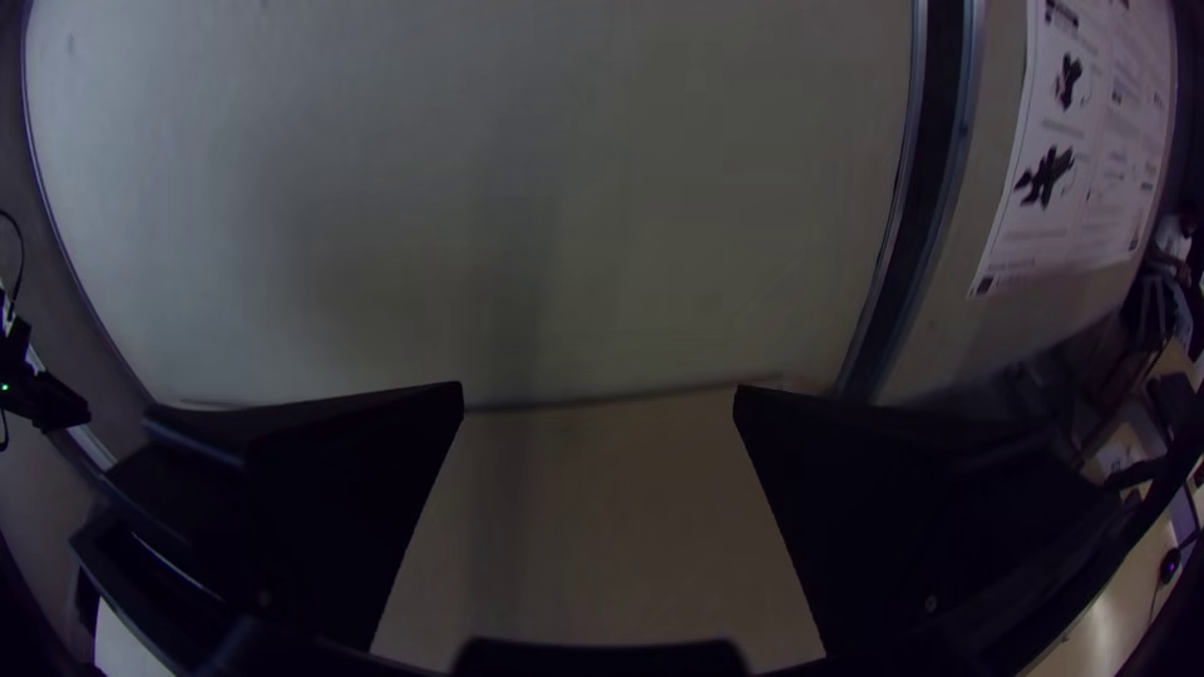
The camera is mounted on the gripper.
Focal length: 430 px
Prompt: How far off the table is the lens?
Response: 45.0 cm

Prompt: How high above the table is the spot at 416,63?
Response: 43.1 cm

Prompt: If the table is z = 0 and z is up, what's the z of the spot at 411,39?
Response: 45.5 cm

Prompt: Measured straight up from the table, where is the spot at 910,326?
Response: 5.5 cm

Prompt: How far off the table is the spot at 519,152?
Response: 32.9 cm

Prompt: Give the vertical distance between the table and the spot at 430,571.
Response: 0.0 cm

